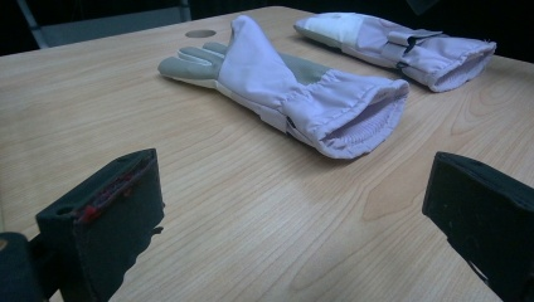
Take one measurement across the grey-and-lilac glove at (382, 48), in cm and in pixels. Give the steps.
Real size: about 23.1 cm
Opposite edges: (297, 30), (482, 71)
Size in the image = sqrt((482 - 297)^2 + (71 - 30)^2) = 189 px
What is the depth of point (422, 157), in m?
0.201
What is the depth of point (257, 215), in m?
0.159
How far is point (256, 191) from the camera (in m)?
0.174
